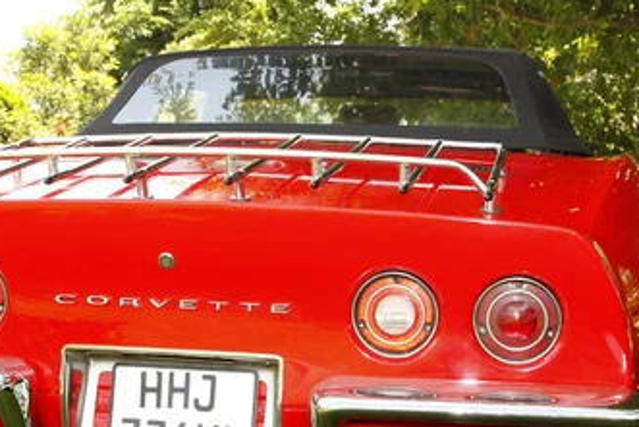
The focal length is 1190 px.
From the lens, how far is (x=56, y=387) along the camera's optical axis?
8.31 feet

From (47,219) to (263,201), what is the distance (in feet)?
1.57

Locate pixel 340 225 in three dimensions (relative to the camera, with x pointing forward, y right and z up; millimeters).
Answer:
(2411, 43, -24)

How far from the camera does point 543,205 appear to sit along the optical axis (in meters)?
2.50

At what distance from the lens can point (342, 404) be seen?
2308mm

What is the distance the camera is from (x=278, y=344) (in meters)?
2.42

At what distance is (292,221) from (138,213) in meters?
0.34

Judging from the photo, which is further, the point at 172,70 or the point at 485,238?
the point at 172,70

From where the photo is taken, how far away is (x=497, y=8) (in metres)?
6.97

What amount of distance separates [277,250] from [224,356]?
0.81ft

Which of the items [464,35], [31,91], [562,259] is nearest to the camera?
[562,259]

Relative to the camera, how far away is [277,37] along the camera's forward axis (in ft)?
43.0

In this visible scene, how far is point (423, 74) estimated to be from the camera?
3.53 metres

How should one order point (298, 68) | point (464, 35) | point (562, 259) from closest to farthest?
point (562, 259)
point (298, 68)
point (464, 35)

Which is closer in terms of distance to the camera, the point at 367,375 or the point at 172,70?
the point at 367,375

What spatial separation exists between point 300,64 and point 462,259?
1.48 metres

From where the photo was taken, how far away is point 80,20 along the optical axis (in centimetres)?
3464

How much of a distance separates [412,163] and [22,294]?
89cm

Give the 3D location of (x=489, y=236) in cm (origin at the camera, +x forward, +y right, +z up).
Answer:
(236, 33, -5)

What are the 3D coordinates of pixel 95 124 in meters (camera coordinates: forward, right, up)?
(3.73, -0.71, 0.28)

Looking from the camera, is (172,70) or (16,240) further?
(172,70)

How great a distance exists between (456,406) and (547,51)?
926cm

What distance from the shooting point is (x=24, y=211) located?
258cm
